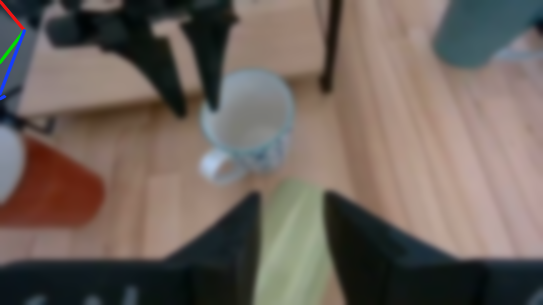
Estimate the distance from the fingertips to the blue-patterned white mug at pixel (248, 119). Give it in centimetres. 18.3 cm.
